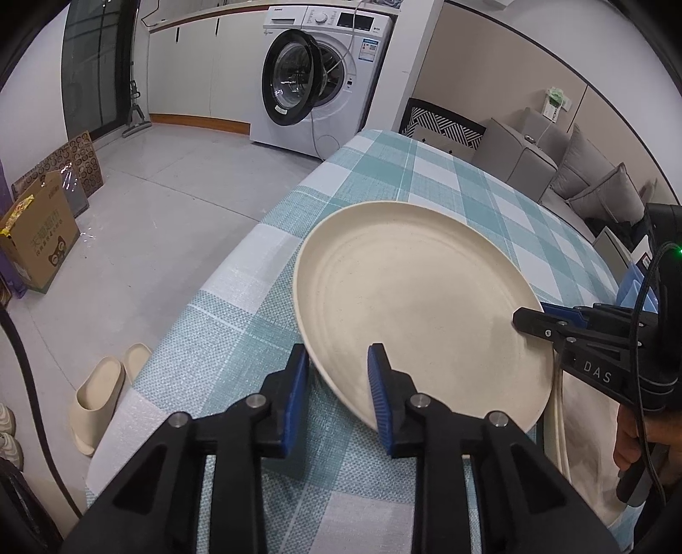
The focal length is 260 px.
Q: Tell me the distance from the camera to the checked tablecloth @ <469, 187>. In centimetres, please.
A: The depth is 36.3 centimetres.
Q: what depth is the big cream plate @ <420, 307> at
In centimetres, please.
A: Close to 17.5 centimetres.
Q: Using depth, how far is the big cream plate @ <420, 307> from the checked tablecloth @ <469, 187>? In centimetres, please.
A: My estimate is 29.6 centimetres.
